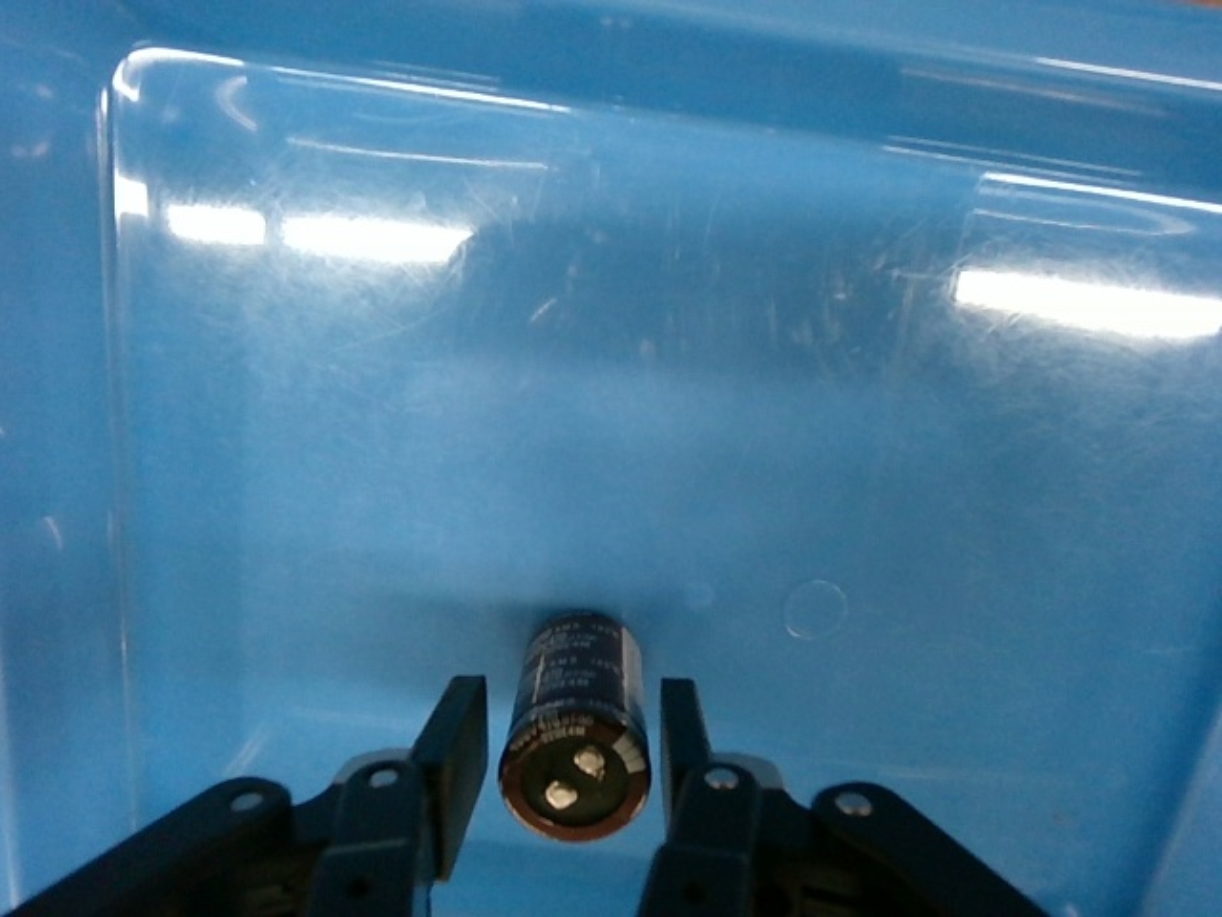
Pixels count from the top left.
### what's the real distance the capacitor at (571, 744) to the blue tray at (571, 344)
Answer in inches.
approximately 3.4 inches

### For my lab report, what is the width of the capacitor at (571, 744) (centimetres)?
approximately 2.7 centimetres

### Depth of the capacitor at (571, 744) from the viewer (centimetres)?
approximately 14.2 centimetres

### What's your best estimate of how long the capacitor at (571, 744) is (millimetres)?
approximately 53 millimetres

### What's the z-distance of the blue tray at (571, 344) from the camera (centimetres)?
approximately 16.9 centimetres

